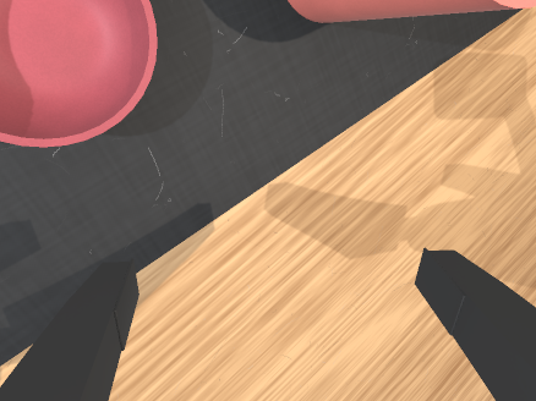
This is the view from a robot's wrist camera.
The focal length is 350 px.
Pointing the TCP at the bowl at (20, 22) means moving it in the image up.
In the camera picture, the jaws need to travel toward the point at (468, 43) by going up.
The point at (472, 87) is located 23.1 centimeters from the end effector's fingertips.
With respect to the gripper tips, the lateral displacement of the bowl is 9.4 centimeters to the left.
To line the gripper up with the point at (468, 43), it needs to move 15.5 centimeters to the right.
